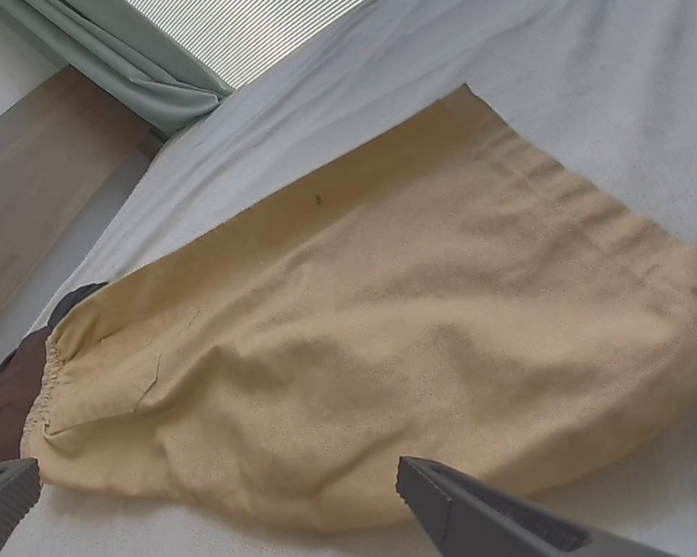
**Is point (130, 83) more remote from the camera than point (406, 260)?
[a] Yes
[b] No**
[a]

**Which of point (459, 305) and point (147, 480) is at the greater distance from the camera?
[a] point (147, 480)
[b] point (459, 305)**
[a]

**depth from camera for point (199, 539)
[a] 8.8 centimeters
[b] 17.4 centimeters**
[b]

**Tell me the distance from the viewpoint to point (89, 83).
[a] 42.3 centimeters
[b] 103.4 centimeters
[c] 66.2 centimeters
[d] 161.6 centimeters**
[b]

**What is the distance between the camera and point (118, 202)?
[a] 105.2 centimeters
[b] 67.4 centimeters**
[a]

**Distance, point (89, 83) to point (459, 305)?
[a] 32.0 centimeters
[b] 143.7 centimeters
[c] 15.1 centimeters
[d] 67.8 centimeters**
[b]

